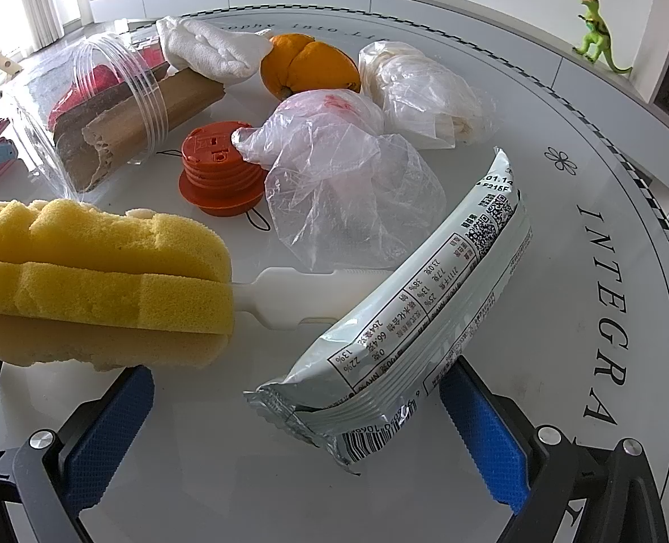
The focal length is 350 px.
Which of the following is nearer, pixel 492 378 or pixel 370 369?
pixel 370 369

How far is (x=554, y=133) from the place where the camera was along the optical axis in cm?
24.4

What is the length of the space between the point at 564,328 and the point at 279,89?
0.204 meters

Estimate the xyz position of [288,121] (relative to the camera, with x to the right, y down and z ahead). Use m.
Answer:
(-0.017, -0.059, 0.126)

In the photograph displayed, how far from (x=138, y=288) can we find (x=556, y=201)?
0.229 m

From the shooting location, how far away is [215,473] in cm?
9.4

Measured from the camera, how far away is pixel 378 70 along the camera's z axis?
18.0 cm

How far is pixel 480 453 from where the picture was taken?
0.270 feet

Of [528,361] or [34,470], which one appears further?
[528,361]

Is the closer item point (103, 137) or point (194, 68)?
point (103, 137)

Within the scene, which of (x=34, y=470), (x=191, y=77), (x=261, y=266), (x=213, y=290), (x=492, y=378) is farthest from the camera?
(x=191, y=77)

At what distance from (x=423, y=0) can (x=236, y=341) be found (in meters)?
1.223

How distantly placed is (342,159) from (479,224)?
0.174 feet

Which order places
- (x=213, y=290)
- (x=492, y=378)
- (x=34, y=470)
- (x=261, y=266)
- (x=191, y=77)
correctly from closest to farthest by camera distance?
(x=34, y=470)
(x=213, y=290)
(x=492, y=378)
(x=261, y=266)
(x=191, y=77)

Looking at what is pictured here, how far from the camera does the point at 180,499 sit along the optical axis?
87 millimetres

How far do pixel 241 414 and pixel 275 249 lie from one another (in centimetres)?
7.1

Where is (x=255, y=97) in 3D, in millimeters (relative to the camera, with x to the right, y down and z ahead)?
(-55, -129, 228)

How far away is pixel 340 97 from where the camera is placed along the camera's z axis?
14.2 centimetres

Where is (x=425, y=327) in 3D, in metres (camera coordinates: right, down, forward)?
(0.024, 0.014, 0.087)

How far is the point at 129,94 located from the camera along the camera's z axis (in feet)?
0.454

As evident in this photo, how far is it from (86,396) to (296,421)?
88 mm

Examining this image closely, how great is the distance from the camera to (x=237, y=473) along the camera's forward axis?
9.6cm

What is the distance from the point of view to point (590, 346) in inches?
5.19
